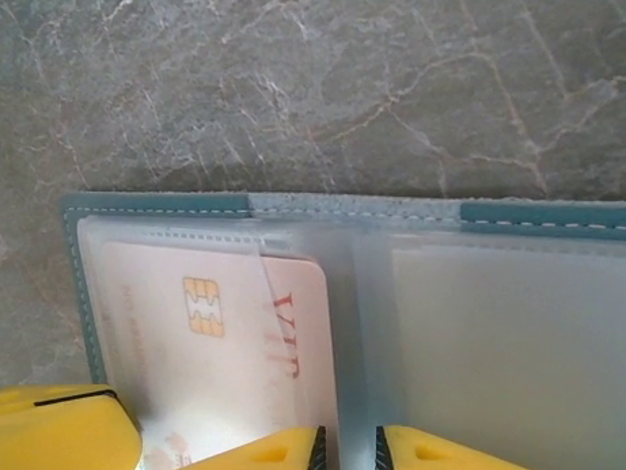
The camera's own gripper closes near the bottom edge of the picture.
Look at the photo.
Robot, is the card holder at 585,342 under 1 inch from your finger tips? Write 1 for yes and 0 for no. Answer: 0
